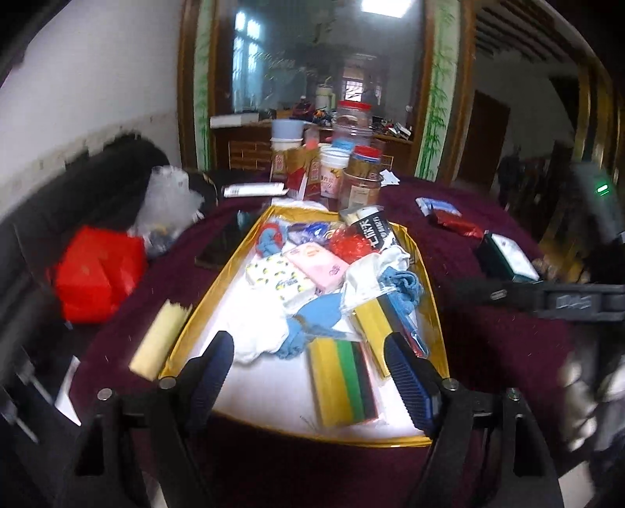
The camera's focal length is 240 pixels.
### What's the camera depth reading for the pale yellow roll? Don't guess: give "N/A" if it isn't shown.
About 191 mm

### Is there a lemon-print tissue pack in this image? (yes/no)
Yes

